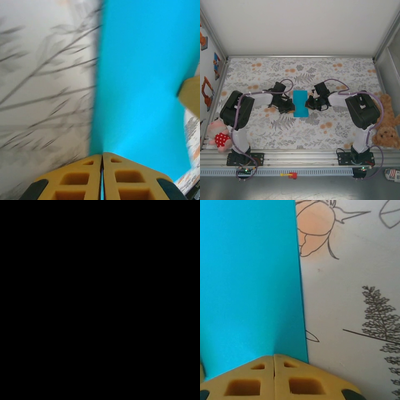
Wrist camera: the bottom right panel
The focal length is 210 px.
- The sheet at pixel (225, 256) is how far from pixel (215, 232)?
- About 1.1cm apart.
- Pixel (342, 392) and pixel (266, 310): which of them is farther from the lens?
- Pixel (266, 310).
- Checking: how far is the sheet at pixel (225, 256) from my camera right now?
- Estimated at 9.0cm.
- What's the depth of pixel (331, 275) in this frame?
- Close to 6.6cm.
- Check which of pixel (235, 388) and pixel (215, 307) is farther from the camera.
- The farther one is pixel (215, 307).
